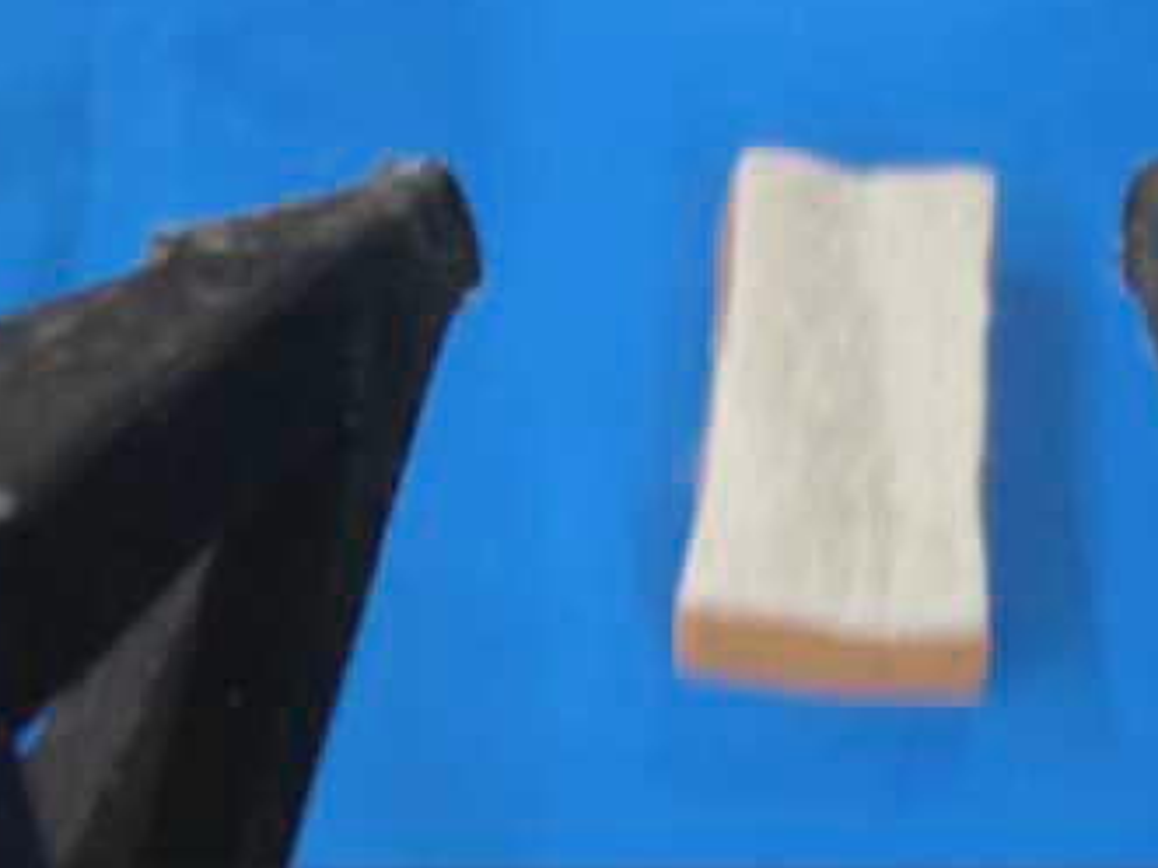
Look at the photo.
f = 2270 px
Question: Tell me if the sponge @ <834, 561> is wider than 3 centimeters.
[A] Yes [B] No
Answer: [A]

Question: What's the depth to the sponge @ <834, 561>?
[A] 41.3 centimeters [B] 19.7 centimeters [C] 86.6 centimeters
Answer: [A]

